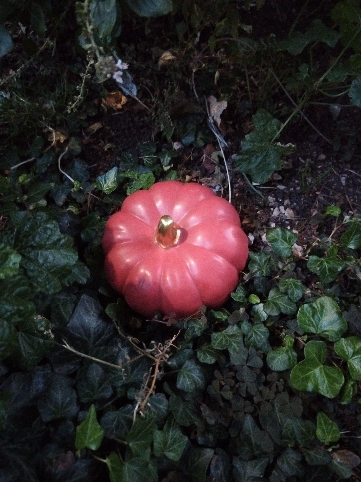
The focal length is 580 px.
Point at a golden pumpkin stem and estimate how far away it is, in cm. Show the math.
Pixel: (167, 231)
Endpoints: (167, 215), (167, 247)
Apparent size = 247 − 215 = 32 px
Actual size ≈ 3.4 cm
Distance = focal length × actual size / apparent size = 580 × 3.4 / 32 = 61.6 cm
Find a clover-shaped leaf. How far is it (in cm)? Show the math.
Pixel: (316, 372)
Endpoints: (304, 346), (332, 397)
Apparent size = √((332 − 304)² + (397 − 346)²) = 58 px
Actual size ≈ 5.8 cm
Distance = focal length × actual size / apparent size = 580 × 5.8 / 58 = 58.0 cm
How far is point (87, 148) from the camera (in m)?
0.77
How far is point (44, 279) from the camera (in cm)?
52.4
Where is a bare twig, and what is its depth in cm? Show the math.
Pixel: (220, 144)
Endpoints: (205, 98), (229, 202)
Apparent size = √((229 − 205)² + (202 − 98)²) = 107 px
Actual size ≈ 13.6 cm
Distance = focal length × actual size / apparent size = 580 × 13.6 / 107 = 73.7 cm
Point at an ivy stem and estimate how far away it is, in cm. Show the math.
Pixel: (89, 356)
Endpoints: (59, 343), (121, 369)
Apparent size = √((121 − 59)² + (369 − 343)²) = 67 px
Actual size ≈ 6.5 cm
Distance = focal length × actual size / apparent size = 580 × 6.5 / 67 = 56.3 cm
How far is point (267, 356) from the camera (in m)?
0.62
